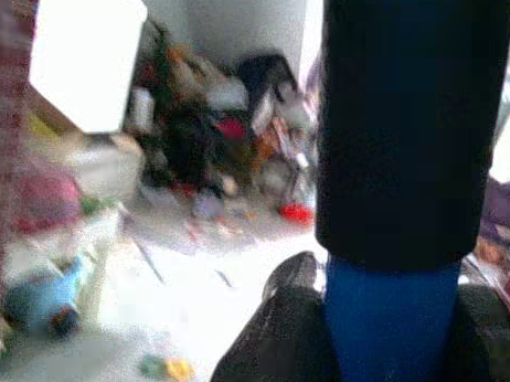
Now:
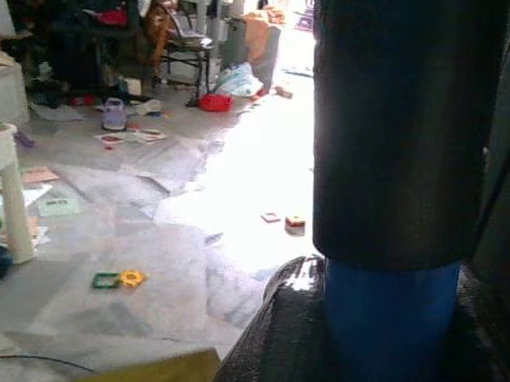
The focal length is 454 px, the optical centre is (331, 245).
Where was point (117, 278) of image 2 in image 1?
[164, 366]
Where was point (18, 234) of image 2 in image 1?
[90, 301]
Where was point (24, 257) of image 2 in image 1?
[88, 323]
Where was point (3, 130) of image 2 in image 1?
[114, 207]
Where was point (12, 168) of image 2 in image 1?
[107, 239]
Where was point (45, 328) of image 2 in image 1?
out of view
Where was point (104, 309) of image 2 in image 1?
out of view
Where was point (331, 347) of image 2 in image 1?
on the gripper
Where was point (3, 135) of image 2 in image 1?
[112, 211]
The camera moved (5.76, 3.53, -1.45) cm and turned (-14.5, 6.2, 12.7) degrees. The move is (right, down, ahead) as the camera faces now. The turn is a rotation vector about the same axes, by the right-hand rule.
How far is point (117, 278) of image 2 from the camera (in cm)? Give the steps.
Same point in image 1: (164, 366)
Lens distortion: small
Corrected for the turn = (164, 366) rotated by (14.5, -6.2, -12.7) degrees = (134, 290)
Shift in x = 134 - 117 = 17 px
Pixels from centre = 134 - 331 = -197 px
Depth = (focal length * move right - pixels from centre * move ahead) / shift = (454 * 5.76 - (-197) * (-1.45)) / 17 = (2615.04 - 285.65) / 17 = 2329.39 / 17 = 137.0 cm
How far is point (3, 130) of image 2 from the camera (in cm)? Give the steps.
Same point in image 1: (114, 207)
Lens distortion: small
Corrected for the turn = (114, 207) rotated by (14.5, -6.2, -12.7) degrees = (22, 142)
Shift in x = 22 - 3 = 19 px
Pixels from centre = 22 - 331 = -309 px
Depth = (focal length * move right - pixels from centre * move ahead) / shift = (454 * 5.76 - (-309) * (-1.45)) / 19 = (2615.04 - 448.05) / 19 = 2166.99 / 19 = 114.1 cm
